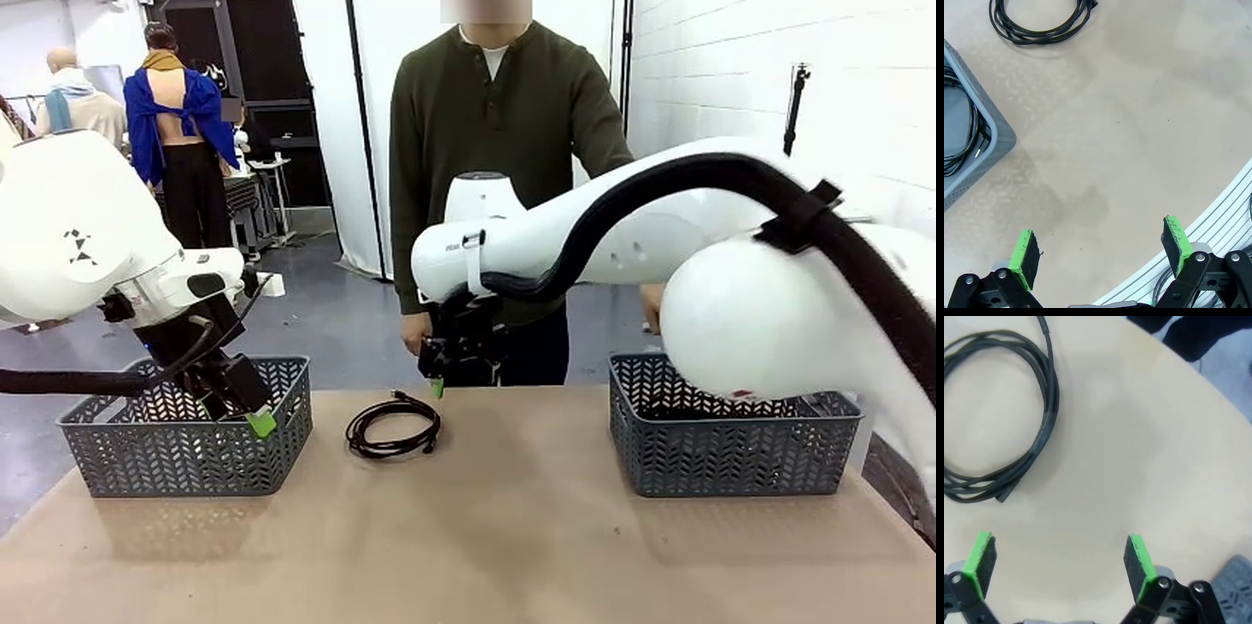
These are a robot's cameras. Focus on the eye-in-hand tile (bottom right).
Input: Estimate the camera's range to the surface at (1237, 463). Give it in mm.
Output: about 249 mm
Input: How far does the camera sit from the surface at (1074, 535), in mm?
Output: about 245 mm
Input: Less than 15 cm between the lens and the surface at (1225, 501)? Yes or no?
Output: no
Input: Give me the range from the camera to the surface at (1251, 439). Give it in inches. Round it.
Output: about 10 in
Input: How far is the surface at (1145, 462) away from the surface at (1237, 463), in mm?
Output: about 121 mm
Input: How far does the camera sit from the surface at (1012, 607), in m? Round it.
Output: about 0.26 m
